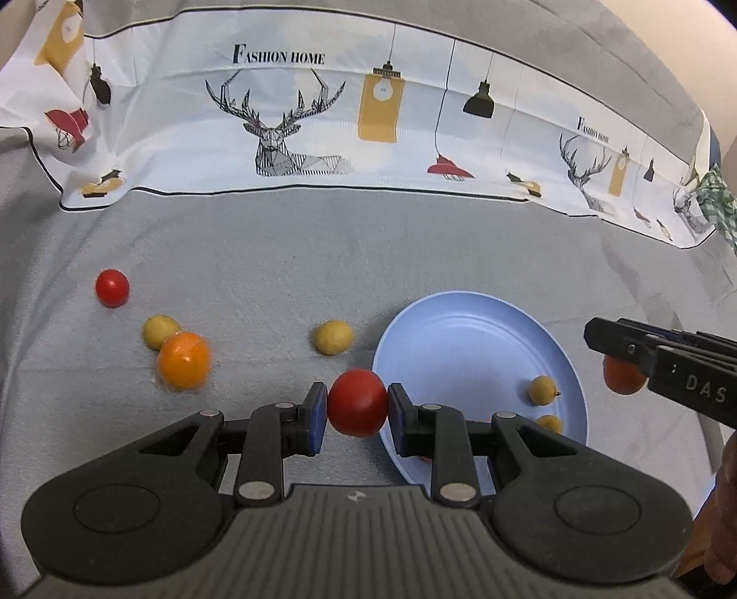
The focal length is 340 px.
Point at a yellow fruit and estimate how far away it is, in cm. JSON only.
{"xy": [334, 337], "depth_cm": 26.0}
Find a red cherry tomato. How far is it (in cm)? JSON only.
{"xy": [357, 398], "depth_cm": 14.2}
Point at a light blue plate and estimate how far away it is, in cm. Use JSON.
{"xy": [469, 352], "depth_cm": 29.2}
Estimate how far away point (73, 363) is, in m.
0.199
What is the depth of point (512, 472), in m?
0.070
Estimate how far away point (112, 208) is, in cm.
29.0
